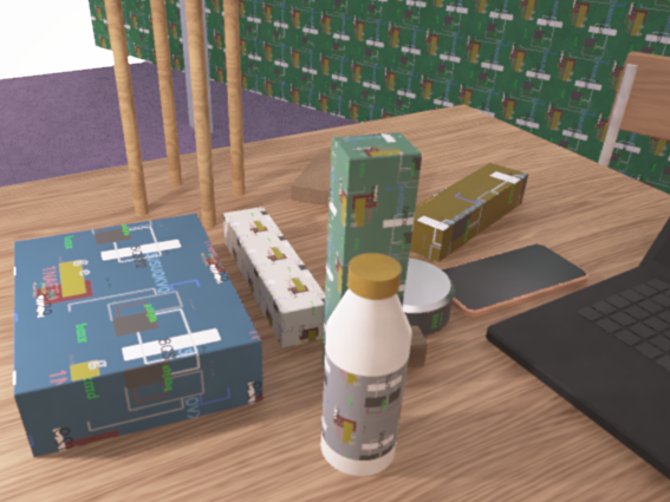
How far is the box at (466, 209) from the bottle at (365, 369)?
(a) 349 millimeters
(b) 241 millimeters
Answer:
(a)
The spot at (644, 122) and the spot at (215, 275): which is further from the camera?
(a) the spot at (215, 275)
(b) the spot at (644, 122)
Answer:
(b)
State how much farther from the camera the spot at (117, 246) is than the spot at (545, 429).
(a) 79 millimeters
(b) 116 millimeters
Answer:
(a)
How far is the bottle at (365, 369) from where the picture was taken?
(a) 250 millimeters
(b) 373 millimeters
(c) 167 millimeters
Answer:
(b)
